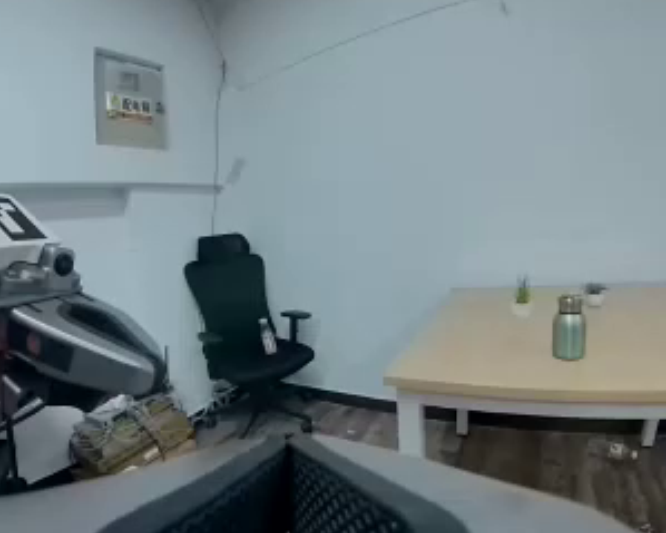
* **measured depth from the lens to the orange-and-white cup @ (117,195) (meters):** No orange-and-white cup in this image.
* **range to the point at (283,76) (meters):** 1.92
